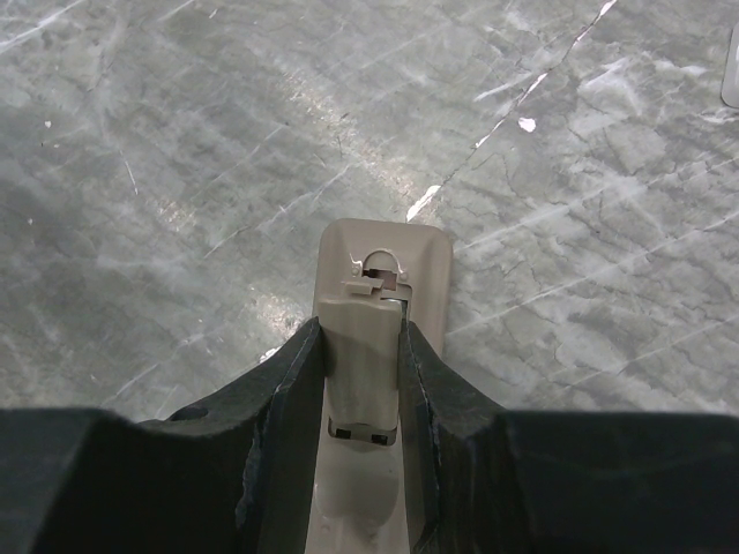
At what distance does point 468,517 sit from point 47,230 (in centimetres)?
22.3

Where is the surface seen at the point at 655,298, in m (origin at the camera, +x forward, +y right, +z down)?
(0.170, 0.104, 0.009)

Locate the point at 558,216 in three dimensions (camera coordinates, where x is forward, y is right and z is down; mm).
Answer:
(175, 70, -23)

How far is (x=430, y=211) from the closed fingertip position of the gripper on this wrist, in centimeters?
6.0

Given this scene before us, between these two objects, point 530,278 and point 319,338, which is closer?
point 319,338

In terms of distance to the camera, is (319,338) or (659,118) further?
(659,118)

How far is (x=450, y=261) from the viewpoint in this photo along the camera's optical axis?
6.49 inches

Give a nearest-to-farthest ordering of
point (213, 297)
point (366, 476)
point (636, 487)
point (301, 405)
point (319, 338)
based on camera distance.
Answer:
point (636, 487) < point (301, 405) < point (319, 338) < point (366, 476) < point (213, 297)

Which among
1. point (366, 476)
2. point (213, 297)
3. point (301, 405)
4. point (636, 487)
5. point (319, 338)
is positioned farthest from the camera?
point (213, 297)

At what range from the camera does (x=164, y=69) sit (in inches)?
7.77

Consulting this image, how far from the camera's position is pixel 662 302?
0.169 metres

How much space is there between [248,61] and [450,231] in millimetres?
113

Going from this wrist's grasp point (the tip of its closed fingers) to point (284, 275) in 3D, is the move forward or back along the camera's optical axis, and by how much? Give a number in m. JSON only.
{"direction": "forward", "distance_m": 0.037}

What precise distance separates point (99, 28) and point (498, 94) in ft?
0.586

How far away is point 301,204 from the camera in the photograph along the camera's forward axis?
187 millimetres

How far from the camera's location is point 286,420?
8.3 cm

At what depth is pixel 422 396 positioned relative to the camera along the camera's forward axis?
0.281 feet

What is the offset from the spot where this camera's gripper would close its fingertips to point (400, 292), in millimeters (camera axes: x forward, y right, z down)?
(9, 13, -12)

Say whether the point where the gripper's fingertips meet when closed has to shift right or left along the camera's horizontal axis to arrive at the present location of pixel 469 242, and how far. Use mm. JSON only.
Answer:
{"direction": "right", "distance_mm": 41}

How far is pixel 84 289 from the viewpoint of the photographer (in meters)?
0.196

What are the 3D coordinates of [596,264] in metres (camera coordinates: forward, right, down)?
(0.173, 0.083, -0.004)

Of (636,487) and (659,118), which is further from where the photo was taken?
(659,118)

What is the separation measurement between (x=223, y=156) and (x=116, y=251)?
62 mm

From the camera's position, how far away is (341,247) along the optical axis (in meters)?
0.162

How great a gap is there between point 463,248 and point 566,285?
41 mm

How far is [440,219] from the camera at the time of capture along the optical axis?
7.10 inches

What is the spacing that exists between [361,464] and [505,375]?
2.48 inches
